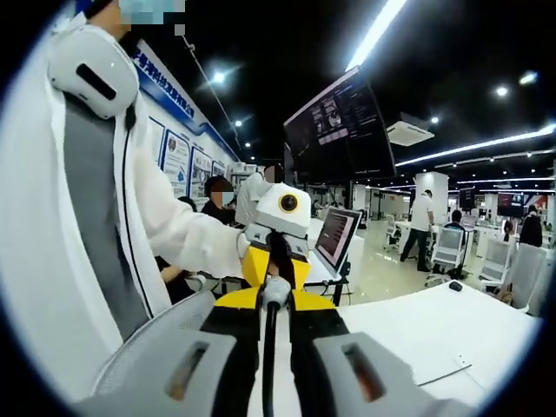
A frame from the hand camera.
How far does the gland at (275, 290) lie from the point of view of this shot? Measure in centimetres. 11.7 centimetres
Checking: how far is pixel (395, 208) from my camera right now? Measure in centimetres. 489.0 centimetres
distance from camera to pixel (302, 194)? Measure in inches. 9.9 inches
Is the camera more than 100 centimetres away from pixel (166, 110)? yes
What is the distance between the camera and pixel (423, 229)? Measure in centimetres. 261.2 centimetres
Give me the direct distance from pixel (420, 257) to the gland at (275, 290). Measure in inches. 150.6 inches
